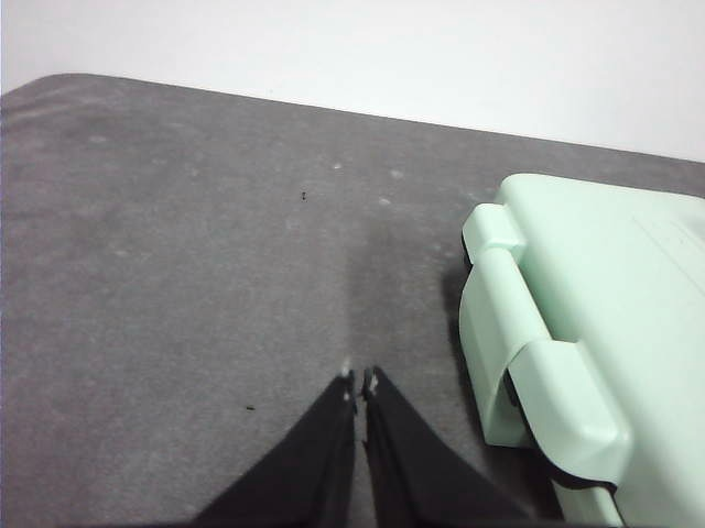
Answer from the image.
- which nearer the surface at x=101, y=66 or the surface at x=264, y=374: the surface at x=264, y=374
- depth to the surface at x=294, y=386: 26.5 centimeters
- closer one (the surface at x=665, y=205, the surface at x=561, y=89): the surface at x=665, y=205
